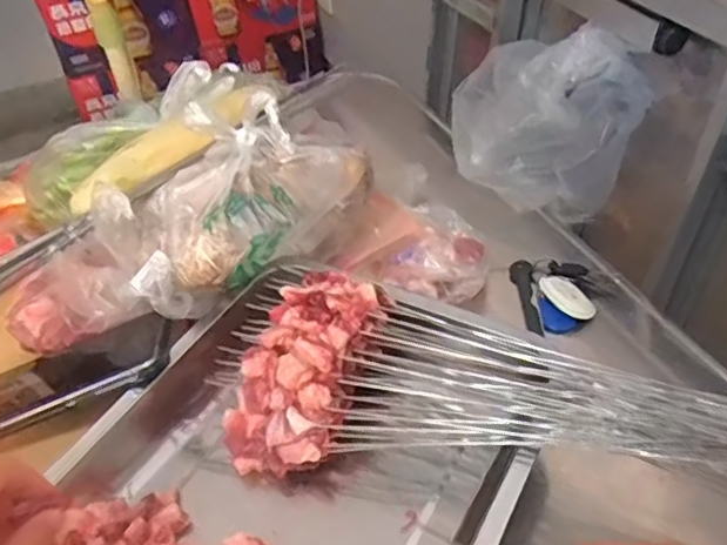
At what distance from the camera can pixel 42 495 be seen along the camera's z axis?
339 mm

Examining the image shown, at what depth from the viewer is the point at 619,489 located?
509 millimetres

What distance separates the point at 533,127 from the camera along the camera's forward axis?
57.9 centimetres

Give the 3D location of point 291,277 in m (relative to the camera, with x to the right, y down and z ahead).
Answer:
(-0.053, 0.004, 0.503)

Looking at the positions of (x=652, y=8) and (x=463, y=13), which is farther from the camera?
(x=463, y=13)

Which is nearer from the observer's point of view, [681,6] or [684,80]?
[681,6]

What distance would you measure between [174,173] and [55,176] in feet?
0.366

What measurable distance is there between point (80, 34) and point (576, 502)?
137.8cm

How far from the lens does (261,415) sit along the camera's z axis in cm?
43.5

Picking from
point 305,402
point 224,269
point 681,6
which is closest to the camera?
point 305,402

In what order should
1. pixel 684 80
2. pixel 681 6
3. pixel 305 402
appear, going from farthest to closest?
pixel 684 80 > pixel 681 6 > pixel 305 402

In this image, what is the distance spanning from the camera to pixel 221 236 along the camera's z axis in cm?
48.1

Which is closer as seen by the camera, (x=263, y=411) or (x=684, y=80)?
(x=263, y=411)

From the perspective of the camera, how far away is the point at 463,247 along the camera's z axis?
22.34 inches

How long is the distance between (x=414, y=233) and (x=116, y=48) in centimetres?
89.3

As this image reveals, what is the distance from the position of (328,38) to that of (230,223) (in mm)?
1234

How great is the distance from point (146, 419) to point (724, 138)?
0.527 meters

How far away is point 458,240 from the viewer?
1.874 feet

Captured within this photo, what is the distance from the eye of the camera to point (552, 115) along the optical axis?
57.1 centimetres

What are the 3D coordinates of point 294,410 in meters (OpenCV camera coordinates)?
(-0.044, 0.088, 0.427)

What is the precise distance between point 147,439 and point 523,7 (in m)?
0.592

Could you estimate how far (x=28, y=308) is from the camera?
54.2 centimetres

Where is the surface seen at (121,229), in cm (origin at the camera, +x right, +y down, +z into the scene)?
(-17.1, -3.0, 48.4)
